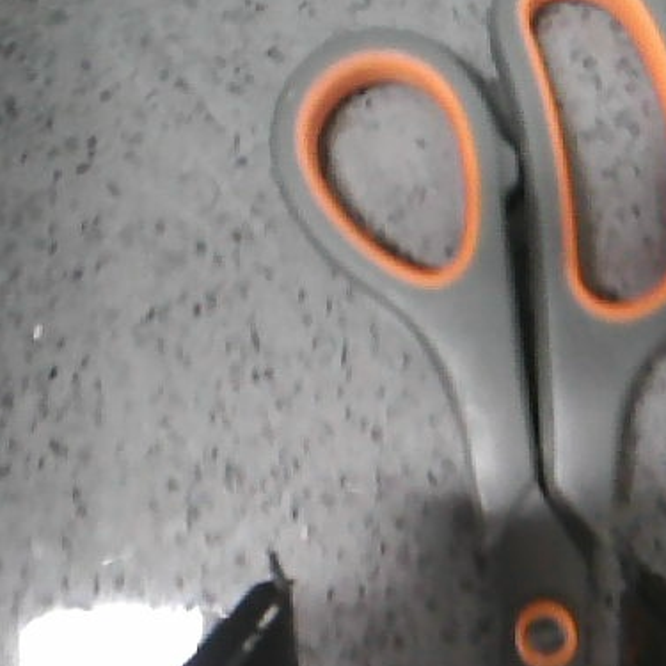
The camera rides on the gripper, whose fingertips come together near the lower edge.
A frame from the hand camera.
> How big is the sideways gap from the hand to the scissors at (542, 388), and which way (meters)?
right by 0.015 m
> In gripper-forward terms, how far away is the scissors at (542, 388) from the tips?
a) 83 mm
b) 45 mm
b) 45 mm
